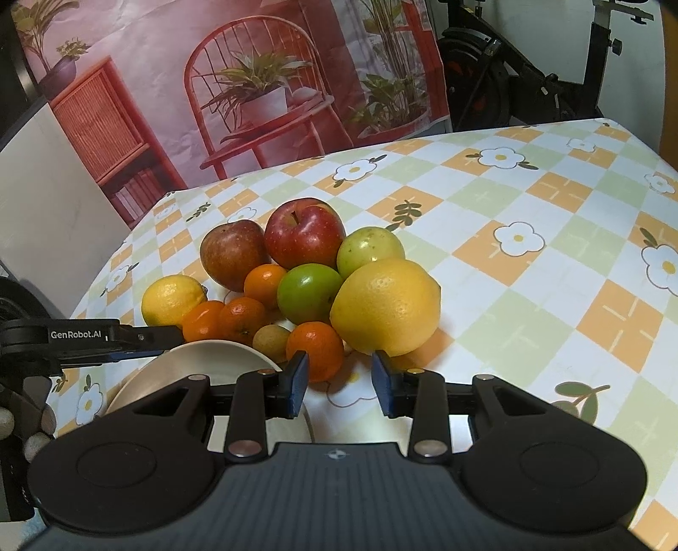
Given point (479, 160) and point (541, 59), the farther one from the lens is point (541, 59).
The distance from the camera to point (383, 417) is 0.166 meters.
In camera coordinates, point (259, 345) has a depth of 0.205 meters.
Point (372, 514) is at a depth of 0.039 meters.
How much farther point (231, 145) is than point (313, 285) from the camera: 0.621 meters.
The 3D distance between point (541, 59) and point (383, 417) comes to 1.454 meters.
